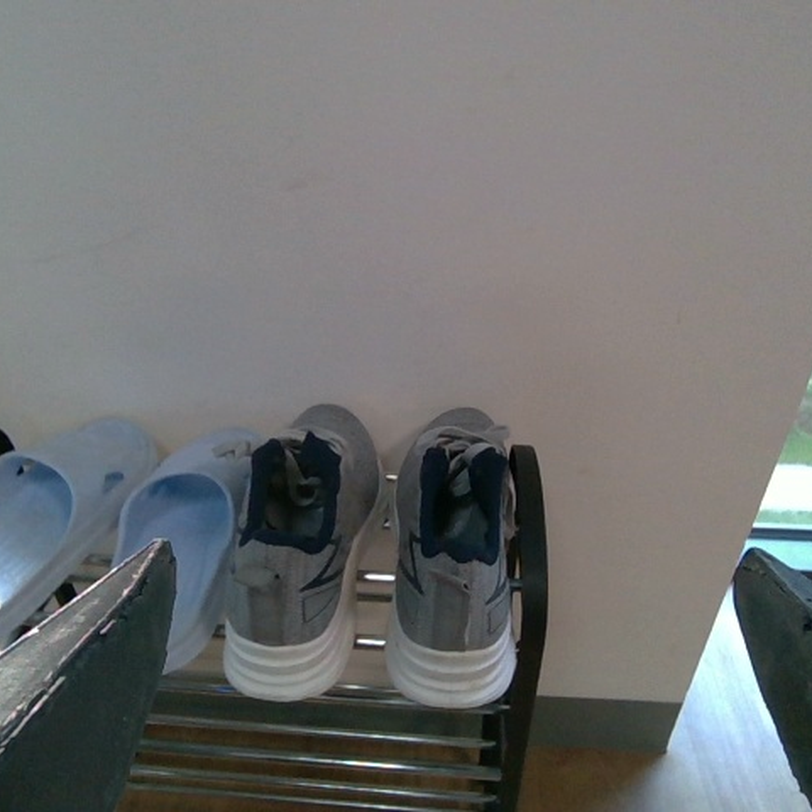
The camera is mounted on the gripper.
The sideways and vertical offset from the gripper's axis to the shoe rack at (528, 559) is 7 cm right and 23 cm down.
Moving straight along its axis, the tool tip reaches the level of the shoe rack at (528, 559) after 26 cm.
